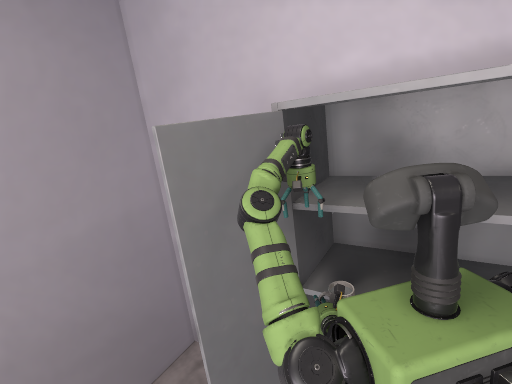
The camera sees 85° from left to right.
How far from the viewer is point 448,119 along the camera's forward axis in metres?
1.03

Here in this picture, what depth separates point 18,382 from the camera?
54.80 inches

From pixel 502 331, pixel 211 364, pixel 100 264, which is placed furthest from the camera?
pixel 100 264

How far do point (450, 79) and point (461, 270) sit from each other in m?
0.43

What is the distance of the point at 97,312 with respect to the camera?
67.17 inches

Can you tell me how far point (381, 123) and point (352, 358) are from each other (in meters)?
0.98

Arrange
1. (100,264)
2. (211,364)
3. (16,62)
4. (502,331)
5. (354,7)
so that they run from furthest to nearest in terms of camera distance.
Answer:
(100,264) → (16,62) → (354,7) → (211,364) → (502,331)

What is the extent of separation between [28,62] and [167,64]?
67.5 cm

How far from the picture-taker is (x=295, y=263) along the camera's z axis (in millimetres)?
1011

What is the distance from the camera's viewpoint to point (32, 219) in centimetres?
141.9

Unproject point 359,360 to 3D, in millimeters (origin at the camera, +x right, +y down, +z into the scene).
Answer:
(154, 251, 418)

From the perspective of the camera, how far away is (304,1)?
118.2 centimetres

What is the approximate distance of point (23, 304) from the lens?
139.9cm

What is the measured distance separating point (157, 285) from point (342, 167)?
158.2 centimetres

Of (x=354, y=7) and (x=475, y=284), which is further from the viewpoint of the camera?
(x=354, y=7)

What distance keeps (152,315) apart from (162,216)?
2.356 feet

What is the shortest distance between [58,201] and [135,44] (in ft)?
3.50

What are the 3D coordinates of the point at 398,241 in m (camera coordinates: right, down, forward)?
(0.634, 0.220, 1.250)

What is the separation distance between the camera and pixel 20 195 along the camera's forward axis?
1375mm

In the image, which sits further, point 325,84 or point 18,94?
point 18,94

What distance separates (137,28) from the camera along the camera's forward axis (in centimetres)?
173.6

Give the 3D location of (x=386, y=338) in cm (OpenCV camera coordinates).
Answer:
(18.7, 21.0, 40.2)

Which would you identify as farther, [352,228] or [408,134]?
[352,228]
